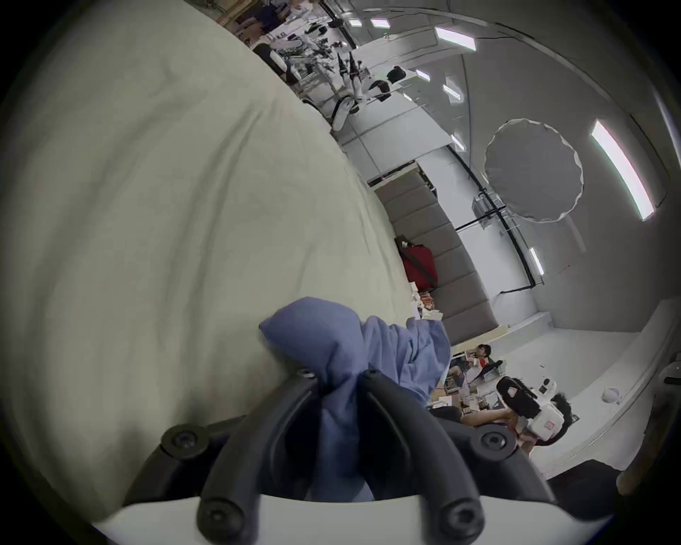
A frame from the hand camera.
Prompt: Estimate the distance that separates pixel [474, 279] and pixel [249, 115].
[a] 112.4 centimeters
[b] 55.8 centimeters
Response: a

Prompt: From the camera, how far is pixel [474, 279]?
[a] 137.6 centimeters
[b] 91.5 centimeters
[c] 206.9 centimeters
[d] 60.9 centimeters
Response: b

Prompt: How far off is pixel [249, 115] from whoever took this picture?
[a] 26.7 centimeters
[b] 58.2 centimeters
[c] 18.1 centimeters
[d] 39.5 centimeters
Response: c

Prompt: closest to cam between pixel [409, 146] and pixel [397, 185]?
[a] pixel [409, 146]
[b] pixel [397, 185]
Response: b

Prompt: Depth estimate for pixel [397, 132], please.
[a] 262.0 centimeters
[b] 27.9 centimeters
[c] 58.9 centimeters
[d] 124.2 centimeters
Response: a

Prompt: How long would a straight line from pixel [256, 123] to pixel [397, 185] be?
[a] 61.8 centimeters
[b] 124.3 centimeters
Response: b

